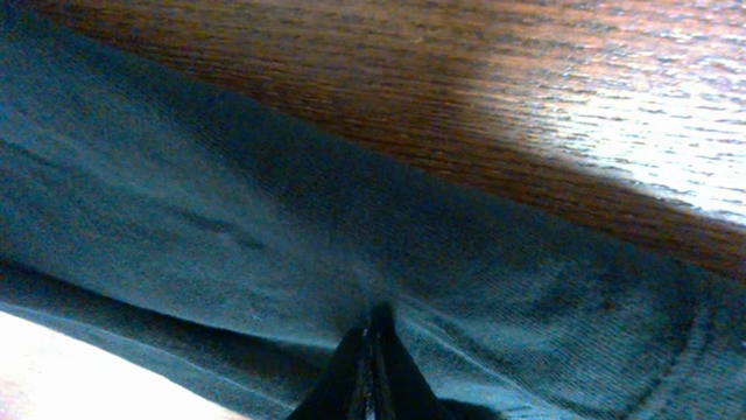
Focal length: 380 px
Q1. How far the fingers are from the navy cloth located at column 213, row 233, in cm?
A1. around 4.8 centimeters

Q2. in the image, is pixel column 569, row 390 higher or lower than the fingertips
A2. lower

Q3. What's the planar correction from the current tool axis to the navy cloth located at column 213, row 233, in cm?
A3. left 3.8 centimeters, up 2.7 centimeters

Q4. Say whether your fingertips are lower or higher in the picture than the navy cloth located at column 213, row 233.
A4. lower

